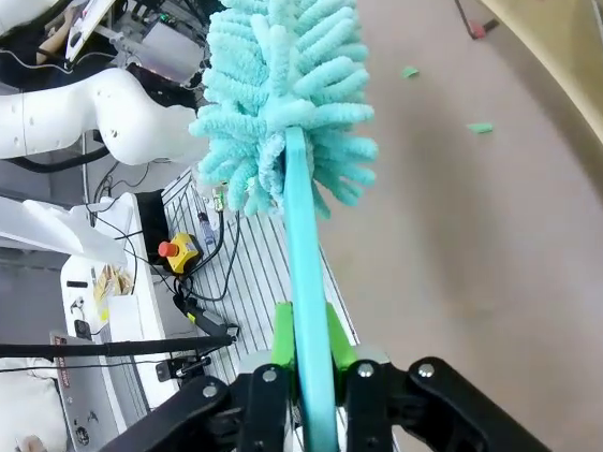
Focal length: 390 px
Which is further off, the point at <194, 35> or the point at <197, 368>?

The point at <194, 35>.

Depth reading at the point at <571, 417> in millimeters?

357 millimeters.

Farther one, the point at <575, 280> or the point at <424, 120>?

The point at <424, 120>.

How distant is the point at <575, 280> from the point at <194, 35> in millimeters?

2296 millimeters.

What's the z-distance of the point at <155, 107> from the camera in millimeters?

617 millimeters.

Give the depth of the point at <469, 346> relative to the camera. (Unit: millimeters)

456 millimeters.

